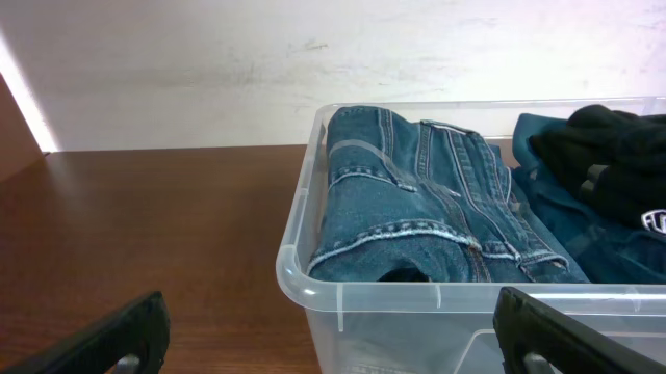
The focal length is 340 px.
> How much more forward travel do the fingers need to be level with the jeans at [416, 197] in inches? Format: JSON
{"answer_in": 4.7}
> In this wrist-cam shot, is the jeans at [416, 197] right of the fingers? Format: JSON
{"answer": true}
